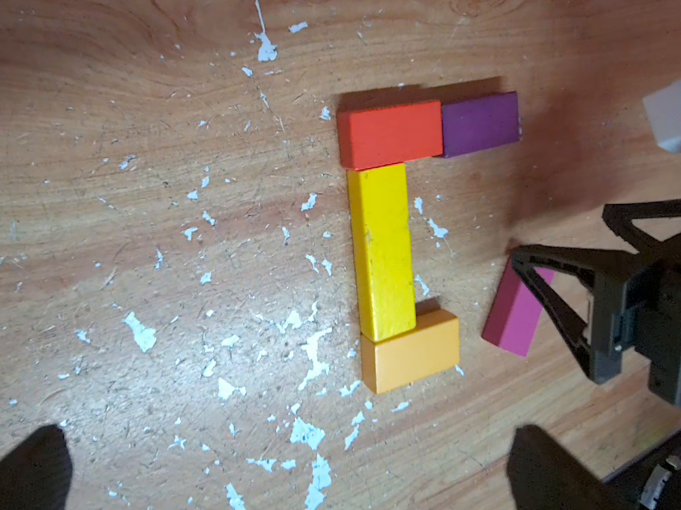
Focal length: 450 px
[request] If I add a logo on one half, which half keeps it off the pale pink block at pixel (514, 313), right or left?
[reply] left
[request] If you stuck a marker halfway between the red-orange block at pixel (384, 136) and the pale pink block at pixel (514, 313), which side of the marker would the pale pink block at pixel (514, 313) be on, left or right?
[reply] right
[request] Sliding a ruler held flat across the picture from its bottom edge upward, which of the pale pink block at pixel (514, 313) or the purple block at pixel (478, 123) does the ruler reach first?
[reply] the pale pink block
